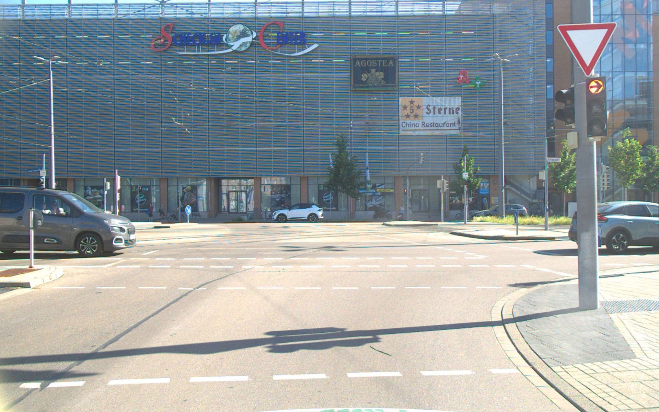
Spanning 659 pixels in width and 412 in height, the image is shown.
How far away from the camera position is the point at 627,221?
55.4 feet

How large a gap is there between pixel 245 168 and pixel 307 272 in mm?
51903

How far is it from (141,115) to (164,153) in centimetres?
504

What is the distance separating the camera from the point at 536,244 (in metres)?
19.5

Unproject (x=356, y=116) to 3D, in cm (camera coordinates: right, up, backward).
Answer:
(239, 924, -6252)

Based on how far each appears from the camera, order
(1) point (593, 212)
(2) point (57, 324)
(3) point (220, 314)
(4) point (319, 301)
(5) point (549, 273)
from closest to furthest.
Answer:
(2) point (57, 324), (3) point (220, 314), (4) point (319, 301), (5) point (549, 273), (1) point (593, 212)

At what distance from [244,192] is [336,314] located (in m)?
58.5

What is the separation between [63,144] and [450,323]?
213 feet

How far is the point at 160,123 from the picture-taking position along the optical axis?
63.1 metres

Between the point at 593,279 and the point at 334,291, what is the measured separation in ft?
17.7

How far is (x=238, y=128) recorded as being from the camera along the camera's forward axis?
206 ft

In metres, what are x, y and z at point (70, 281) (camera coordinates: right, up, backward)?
(-4.94, -1.40, -10.35)

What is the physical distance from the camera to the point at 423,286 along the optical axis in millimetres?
10353

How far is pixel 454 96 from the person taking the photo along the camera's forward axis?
62299 millimetres

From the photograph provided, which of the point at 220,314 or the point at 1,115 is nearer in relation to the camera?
the point at 220,314

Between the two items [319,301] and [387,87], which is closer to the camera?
[319,301]

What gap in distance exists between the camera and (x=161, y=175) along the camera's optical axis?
62.8 meters

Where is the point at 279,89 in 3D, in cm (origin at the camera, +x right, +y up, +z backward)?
(-706, 1378, -7075)

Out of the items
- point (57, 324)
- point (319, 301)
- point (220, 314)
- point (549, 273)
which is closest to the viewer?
point (57, 324)

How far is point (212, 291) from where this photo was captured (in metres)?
9.70

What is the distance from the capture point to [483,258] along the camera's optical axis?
15.2 meters

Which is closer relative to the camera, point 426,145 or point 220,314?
point 220,314

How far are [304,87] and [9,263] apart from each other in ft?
168
